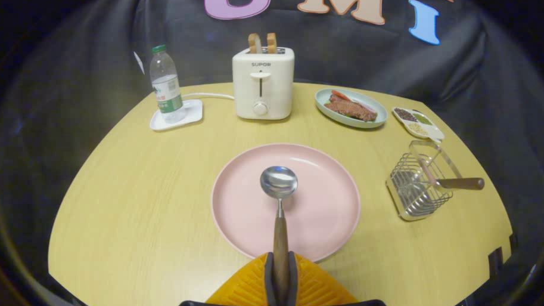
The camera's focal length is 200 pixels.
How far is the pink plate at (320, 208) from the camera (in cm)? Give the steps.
Physical size ≈ 20.5 cm
Opposite edges: (211, 197), (360, 205)
Size in pixels = sqrt((360 - 211)^2 + (205 - 197)^2) = 149 px
Distance from the camera = focal length * physical size / size in pixels = 200 * 20.5 / 149 = 27.5 cm
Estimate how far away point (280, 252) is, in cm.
13.9
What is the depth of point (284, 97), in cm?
37.0
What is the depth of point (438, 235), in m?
0.24
